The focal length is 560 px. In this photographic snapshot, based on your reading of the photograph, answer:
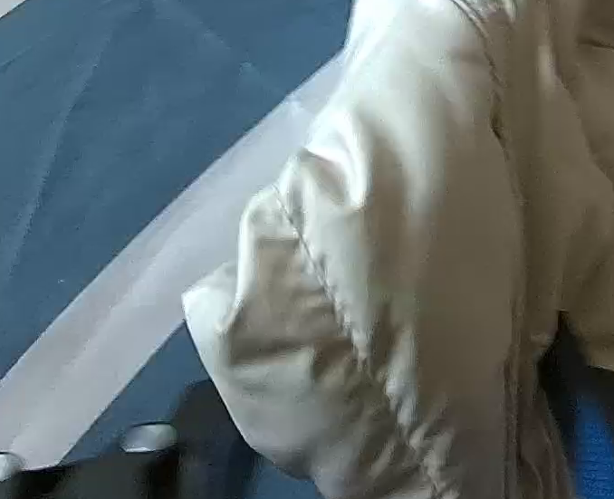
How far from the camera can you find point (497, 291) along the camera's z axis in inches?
3.44

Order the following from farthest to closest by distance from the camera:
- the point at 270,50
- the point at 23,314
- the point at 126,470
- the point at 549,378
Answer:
the point at 270,50, the point at 23,314, the point at 549,378, the point at 126,470

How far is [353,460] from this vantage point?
0.273 feet

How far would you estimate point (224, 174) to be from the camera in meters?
0.172

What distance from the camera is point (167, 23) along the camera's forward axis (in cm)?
18.9

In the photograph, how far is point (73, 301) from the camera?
0.151 metres

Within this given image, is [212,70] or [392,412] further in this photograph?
[212,70]

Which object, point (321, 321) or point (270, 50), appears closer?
point (321, 321)

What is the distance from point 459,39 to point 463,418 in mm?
67

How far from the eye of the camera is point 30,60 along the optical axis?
173 millimetres

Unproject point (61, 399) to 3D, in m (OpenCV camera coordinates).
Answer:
(-0.070, 0.042, 0.141)

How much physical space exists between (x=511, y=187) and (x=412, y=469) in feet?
0.168

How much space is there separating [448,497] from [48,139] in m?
0.154

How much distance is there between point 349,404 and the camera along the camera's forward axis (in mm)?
81

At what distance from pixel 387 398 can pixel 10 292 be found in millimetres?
121

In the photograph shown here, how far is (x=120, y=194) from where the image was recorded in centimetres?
16.5

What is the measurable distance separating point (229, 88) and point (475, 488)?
5.84 inches

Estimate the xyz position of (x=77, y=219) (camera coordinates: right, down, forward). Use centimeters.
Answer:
(-7.0, -0.7, 15.9)

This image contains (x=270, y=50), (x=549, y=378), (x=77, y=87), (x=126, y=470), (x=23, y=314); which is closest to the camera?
(x=126, y=470)

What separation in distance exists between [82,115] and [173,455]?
0.128 m

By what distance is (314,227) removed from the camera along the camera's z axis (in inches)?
3.30

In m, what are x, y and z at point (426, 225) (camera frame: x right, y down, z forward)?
(0.018, -0.004, 0.084)
